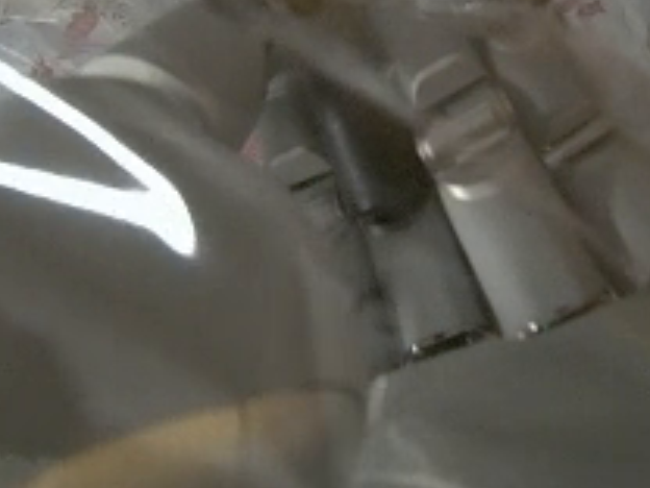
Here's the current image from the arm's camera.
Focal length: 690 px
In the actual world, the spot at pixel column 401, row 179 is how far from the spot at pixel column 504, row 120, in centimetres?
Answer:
I get 1.7 cm.
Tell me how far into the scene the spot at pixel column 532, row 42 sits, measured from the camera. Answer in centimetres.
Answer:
It's 10.1 cm away.
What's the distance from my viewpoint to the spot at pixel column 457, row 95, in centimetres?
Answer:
About 10.0 cm.
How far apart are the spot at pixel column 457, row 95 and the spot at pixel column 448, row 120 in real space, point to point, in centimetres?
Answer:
roughly 0.4 cm
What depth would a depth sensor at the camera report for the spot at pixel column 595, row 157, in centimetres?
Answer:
Depth: 9.5 cm.
